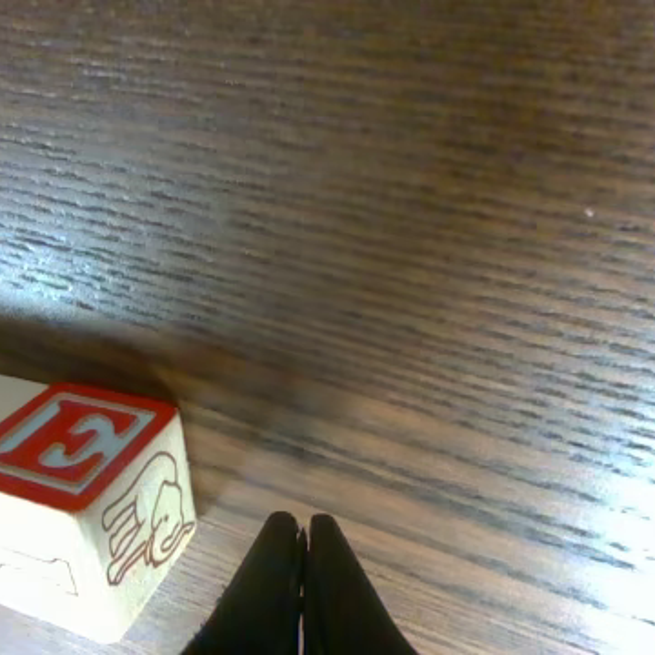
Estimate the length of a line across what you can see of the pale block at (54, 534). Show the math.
Real span ~ 4.2 cm
Endpoints: (24, 613), (110, 392)
Span in the image = sqrt((110 - 24)**2 + (613 - 392)**2) = 237 px
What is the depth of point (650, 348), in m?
0.078
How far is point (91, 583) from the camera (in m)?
0.095
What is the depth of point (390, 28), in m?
0.073
